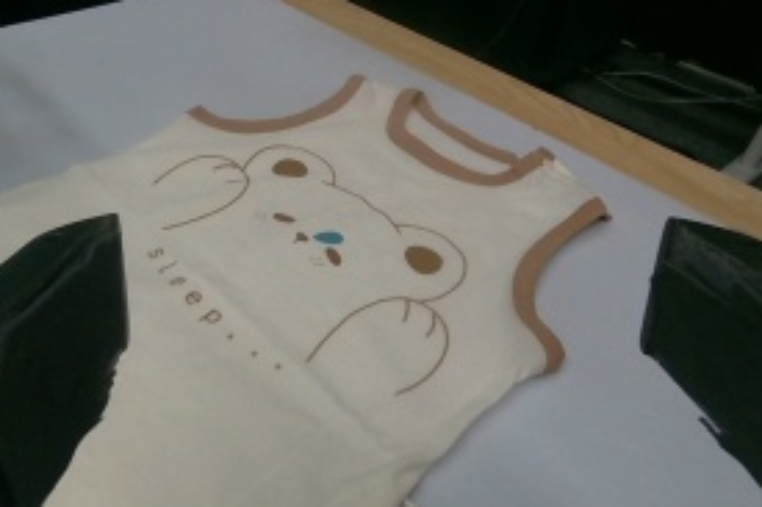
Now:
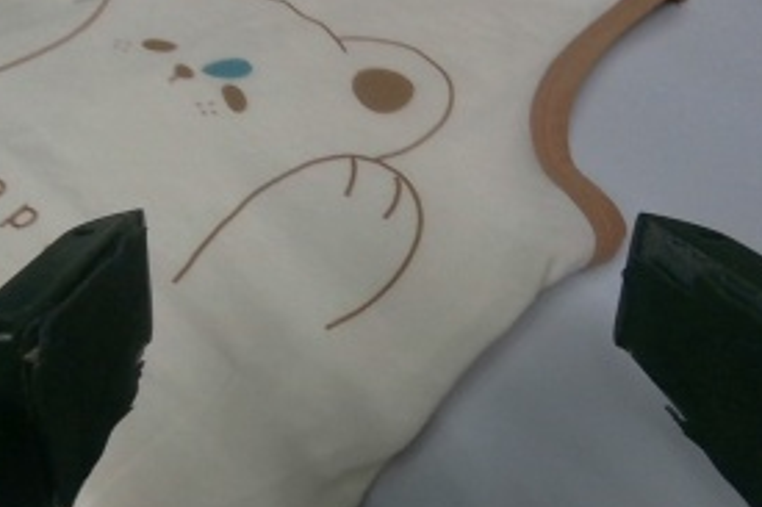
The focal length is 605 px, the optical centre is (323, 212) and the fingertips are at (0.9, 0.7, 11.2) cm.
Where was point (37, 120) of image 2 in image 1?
[213, 258]
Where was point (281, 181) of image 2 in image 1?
[365, 309]
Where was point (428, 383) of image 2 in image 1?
[453, 426]
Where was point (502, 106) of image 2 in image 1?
[496, 276]
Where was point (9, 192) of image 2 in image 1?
[204, 300]
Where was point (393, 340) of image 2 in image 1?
[433, 403]
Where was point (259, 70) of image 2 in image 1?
[347, 240]
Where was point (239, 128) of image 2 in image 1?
[338, 275]
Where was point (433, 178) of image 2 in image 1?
[454, 315]
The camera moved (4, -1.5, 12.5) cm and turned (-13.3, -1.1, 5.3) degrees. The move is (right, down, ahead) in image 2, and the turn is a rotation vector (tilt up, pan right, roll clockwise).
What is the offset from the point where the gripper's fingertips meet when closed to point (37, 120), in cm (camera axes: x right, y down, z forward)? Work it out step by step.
In image 1: (213, 258)
Lens distortion: small
Without the rotation = (213, 258) rotated by (13.3, 1.1, -5.3) degrees = (222, 127)
Shift in x = 222 - 37 = 185 px
Pixels from centre = 222 - 323 = -101 px
Depth = (focal length * move right - pixels from centre * move ahead) / shift = (605 * 4 - (-101) * 12.5) / 185 = (2420 - (-1262.5)) / 185 = 3682.5 / 185 = 19.9 cm
Right of the camera = (x - centre x) * depth / focal length = (37 - 323) * 19.9 / 605 = -9.4 cm
Down from the camera = (y - centre y) * depth / focal length = (120 - 212) * 19.9 / 605 = -3.0 cm
From the fingertips = (right, down, depth) - fingertips = (-9.4, -3.0, 19.9) - (0.9, 0.7, 11.2) = (-10.3, -3.7, 8.7) cm
Between the fingers? no
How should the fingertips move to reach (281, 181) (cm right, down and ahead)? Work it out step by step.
In image 1: (365, 309)
Lens distortion: small
Without the rotation = (365, 309) rotated by (13.3, 1.1, -5.3) degrees = (379, 163)
Shift in x = 379 - 281 = 98 px
Pixels from centre = 379 - 323 = 56 px
Depth = (focal length * move right - pixels from centre * move ahead) / shift = (605 * 4 - 56 * 12.5) / 98 = (2420 - 700) / 98 = 1720 / 98 = 17.6 cm
Right of the camera = (x - centre x) * depth / focal length = (281 - 323) * 17.6 / 605 = -1.2 cm
Down from the camera = (y - centre y) * depth / focal length = (181 - 212) * 17.6 / 605 = -0.9 cm
From the fingertips = (right, down, depth) - fingertips = (-1.2, -0.9, 17.6) - (0.9, 0.7, 11.2) = (-2.1, -1.6, 6.4) cm
Between the fingers? no
